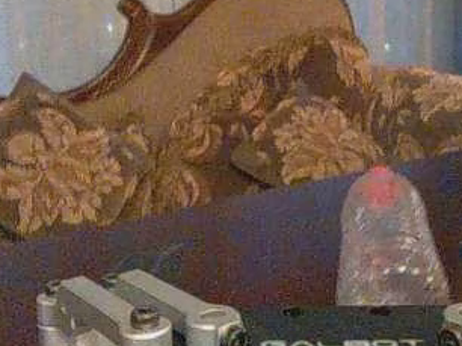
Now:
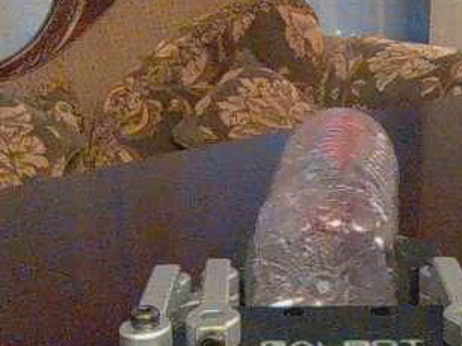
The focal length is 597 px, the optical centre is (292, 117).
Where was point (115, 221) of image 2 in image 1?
[215, 250]
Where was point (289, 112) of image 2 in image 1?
[338, 139]
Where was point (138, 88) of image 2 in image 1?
[201, 114]
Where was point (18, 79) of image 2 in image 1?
[95, 102]
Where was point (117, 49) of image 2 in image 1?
[181, 76]
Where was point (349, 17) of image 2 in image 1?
[397, 42]
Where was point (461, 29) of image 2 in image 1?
out of view
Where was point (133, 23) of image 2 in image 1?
[197, 53]
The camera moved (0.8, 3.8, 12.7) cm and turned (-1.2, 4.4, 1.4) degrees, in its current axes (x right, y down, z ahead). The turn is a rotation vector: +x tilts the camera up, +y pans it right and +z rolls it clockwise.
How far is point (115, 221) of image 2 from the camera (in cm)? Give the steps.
Same point in image 1: (215, 250)
Lens distortion: small
Without the rotation = (215, 250) rotated by (1.2, -4.4, -1.4) degrees = (171, 241)
Shift in x = 171 - 115 = 56 px
Pixels from centre = 171 - 292 = -121 px
Depth = (focal length * move right - pixels from centre * move ahead) / shift = (597 * 0.8 - (-121) * 12.7) / 56 = (477.6 - (-1536.7)) / 56 = 2014.3 / 56 = 36.0 cm
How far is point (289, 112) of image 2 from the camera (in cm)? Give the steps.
Same point in image 1: (338, 139)
Lens distortion: small
Without the rotation = (338, 139) rotated by (1.2, -4.4, -1.4) degrees = (292, 126)
Shift in y = 126 - 112 = 14 px
Pixels from centre = 126 - 117 = 9 px
Depth = (focal length * move down - pixels from centre * move ahead) / shift = (597 * 3.8 - 9 * 12.7) / 14 = (2268.6 - 114.3) / 14 = 2154.3 / 14 = 153.9 cm
